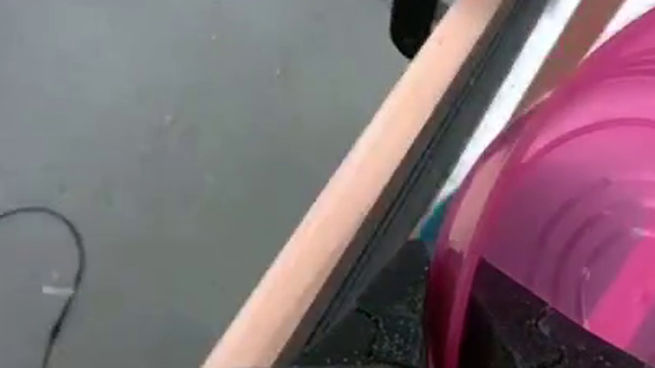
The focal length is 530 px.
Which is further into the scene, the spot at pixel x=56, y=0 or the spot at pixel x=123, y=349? spot at pixel x=56, y=0
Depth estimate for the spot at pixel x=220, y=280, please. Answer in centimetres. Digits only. 107.0
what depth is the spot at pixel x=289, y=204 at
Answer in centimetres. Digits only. 112.9
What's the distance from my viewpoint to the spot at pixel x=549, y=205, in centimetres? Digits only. 12.9
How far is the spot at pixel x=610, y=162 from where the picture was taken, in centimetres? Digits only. 13.0
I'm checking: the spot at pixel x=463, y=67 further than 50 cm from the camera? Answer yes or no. No
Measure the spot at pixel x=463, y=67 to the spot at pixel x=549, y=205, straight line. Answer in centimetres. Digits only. 14.5
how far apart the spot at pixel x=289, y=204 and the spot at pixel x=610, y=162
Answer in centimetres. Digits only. 101.1
